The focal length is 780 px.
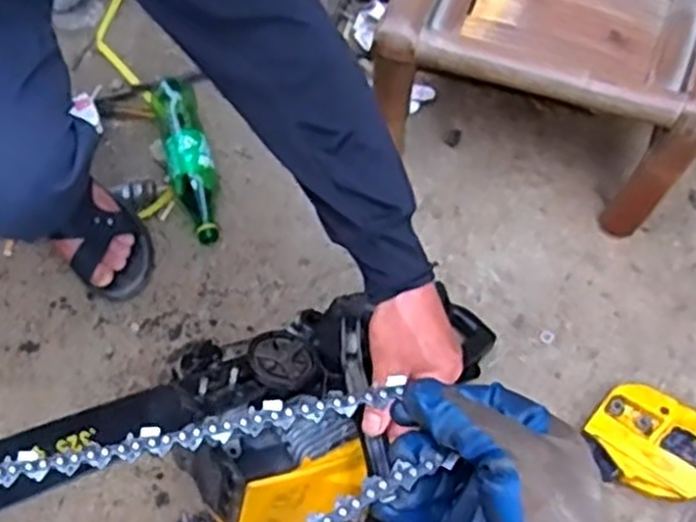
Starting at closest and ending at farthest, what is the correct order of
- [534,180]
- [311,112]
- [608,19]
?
[311,112], [608,19], [534,180]

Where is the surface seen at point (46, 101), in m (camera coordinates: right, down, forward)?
(-0.261, -0.137, 0.664)

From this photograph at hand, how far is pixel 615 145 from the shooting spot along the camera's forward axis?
3.530 feet

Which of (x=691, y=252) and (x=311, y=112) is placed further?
(x=691, y=252)

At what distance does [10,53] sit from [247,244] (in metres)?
0.440

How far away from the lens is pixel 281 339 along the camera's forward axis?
74.8cm

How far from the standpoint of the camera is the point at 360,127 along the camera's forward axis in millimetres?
609

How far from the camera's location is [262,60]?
0.602 meters

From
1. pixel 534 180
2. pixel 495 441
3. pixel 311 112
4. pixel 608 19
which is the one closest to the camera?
pixel 495 441

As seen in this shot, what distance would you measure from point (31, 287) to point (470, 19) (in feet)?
2.017

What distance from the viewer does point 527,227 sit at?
40.49 inches

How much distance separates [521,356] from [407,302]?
0.365 meters

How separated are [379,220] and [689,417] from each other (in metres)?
0.477

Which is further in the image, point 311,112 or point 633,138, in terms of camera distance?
point 633,138

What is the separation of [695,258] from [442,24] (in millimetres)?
418

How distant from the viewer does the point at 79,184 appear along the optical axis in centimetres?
68.8

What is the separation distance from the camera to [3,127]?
0.626 m

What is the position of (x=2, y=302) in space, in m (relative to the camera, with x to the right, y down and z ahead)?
(-0.455, 0.052, 0.968)

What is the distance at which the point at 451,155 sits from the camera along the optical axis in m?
1.073

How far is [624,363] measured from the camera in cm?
94.3

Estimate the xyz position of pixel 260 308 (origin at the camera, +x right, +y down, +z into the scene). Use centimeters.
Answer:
(-11.2, 6.1, 97.4)

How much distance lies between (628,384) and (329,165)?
0.496 metres

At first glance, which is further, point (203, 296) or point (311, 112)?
point (203, 296)
